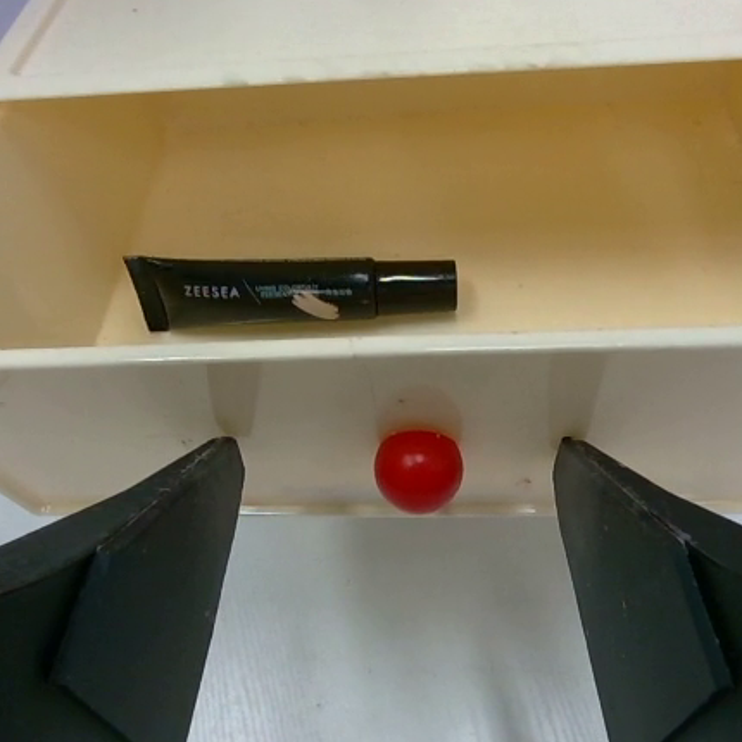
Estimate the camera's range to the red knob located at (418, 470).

Roughly 0.138 m.

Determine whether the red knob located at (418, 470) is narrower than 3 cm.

Yes.

